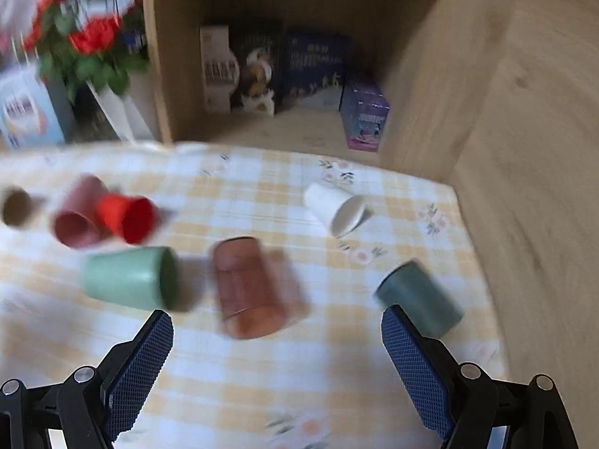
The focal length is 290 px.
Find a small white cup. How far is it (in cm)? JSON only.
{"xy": [338, 210], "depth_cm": 36.2}
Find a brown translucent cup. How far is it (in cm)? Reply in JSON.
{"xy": [238, 285], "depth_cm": 27.4}
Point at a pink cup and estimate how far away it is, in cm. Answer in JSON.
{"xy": [78, 227], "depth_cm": 36.4}
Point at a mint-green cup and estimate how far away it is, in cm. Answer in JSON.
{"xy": [138, 278], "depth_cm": 26.6}
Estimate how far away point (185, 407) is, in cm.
24.6
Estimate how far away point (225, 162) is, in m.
0.485
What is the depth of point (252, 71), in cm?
57.6
